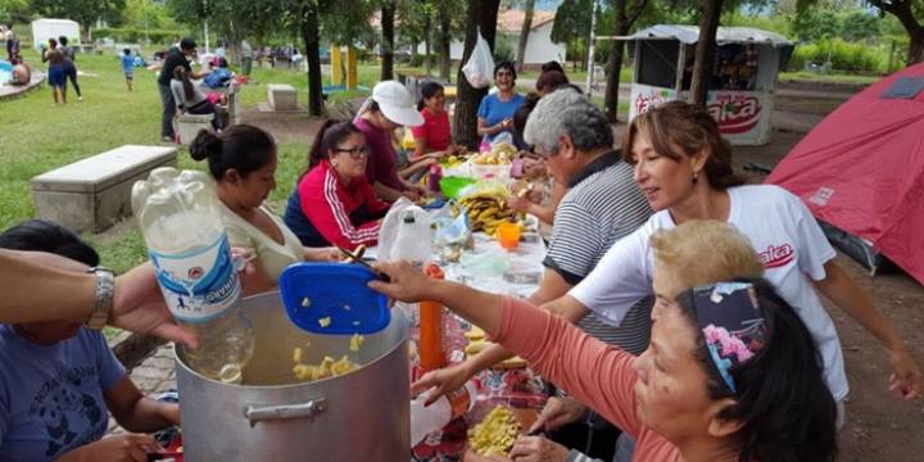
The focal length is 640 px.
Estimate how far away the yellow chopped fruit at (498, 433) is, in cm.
184.4
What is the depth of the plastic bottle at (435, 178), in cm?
503.1
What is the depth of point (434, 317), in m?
2.191
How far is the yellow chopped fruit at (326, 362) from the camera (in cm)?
159.8
